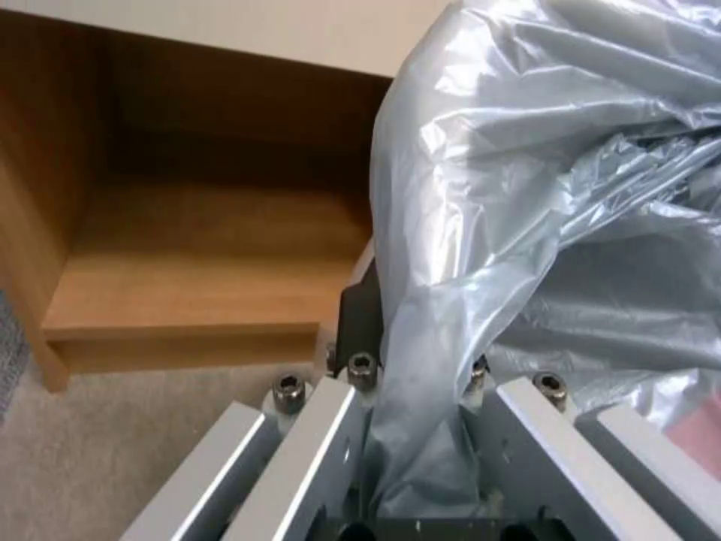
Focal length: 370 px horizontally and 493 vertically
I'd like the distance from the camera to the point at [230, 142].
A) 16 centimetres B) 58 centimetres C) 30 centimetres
B) 58 centimetres
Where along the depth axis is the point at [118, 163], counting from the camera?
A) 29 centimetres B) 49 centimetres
B) 49 centimetres
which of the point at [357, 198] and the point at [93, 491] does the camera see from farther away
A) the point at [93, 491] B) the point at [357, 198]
B) the point at [357, 198]
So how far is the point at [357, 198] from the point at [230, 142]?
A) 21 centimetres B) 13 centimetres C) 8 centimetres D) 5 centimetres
A) 21 centimetres
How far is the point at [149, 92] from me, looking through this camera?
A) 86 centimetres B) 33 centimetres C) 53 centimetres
C) 53 centimetres
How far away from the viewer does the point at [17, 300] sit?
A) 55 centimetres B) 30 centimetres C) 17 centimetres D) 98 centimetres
B) 30 centimetres
